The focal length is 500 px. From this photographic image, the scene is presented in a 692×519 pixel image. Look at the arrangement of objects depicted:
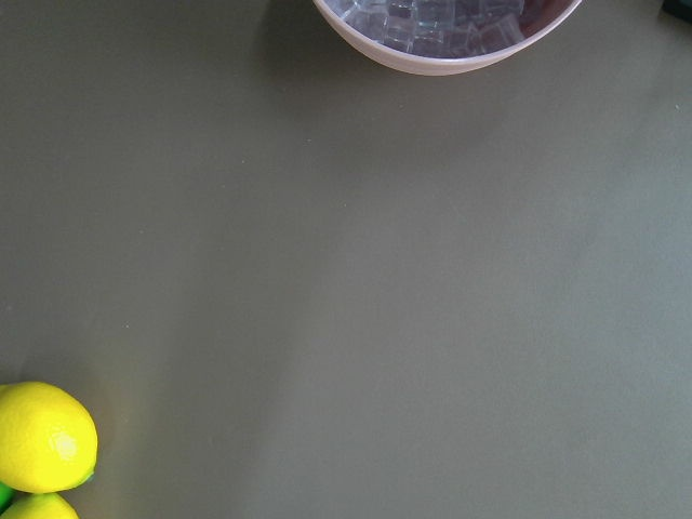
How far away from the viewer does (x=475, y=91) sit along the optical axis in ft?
1.265

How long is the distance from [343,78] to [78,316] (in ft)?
0.905

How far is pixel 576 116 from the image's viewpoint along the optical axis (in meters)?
0.385

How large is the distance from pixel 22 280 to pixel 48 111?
0.436ft

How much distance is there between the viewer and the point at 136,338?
0.388 meters

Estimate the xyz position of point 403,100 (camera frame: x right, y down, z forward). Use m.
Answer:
(0.044, -0.122, 0.386)

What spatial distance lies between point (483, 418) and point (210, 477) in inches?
8.52

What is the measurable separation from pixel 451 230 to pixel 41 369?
33.6 cm

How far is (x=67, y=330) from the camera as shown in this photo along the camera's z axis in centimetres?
38.8

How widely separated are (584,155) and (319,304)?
23.4 cm

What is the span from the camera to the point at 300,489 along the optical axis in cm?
38.7

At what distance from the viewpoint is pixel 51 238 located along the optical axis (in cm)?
38.8

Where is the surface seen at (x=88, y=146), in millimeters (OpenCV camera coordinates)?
(-201, -86, 387)

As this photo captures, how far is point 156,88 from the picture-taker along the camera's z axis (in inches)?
15.23

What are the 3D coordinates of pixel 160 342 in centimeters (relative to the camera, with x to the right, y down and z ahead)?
(-14.5, 6.5, 38.7)

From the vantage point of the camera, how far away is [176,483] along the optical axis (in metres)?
0.388

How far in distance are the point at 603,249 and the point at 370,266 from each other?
7.10 inches

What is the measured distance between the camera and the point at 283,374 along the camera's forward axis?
1.269ft
